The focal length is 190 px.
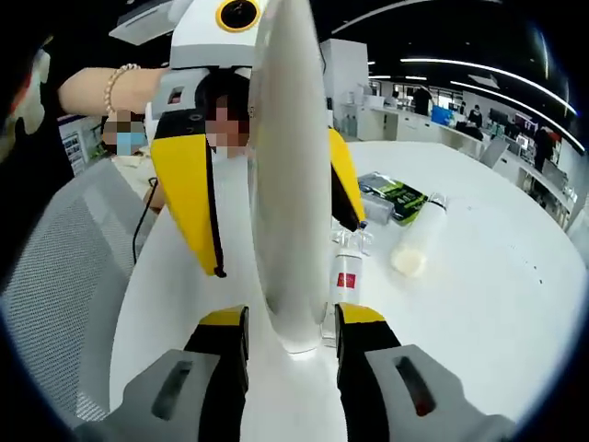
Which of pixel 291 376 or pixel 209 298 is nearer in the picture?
pixel 291 376

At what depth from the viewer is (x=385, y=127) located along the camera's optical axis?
3163 mm

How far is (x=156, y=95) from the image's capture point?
0.260ft

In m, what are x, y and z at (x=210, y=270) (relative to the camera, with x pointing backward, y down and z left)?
(-0.073, 0.020, 0.033)

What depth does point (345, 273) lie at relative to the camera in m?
0.160

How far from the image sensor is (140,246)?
26.1 centimetres

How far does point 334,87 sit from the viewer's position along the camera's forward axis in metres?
3.593

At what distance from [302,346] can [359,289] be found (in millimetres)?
75

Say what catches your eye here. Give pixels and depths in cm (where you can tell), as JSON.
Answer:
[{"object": "white tube", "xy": [290, 184], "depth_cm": 6.4}, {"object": "small clear bottle", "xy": [345, 276]}, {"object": "green packet", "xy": [394, 196], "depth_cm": 30.9}]

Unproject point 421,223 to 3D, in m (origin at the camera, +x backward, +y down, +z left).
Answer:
(-0.195, 0.002, -0.153)

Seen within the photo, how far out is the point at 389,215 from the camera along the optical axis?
0.243 metres

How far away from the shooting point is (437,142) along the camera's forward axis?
1787 mm

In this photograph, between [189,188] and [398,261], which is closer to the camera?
[189,188]

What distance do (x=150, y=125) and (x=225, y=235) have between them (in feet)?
0.654

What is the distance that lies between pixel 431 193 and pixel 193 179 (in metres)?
0.409

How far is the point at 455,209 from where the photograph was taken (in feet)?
0.883

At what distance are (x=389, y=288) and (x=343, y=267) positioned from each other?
6.0 cm
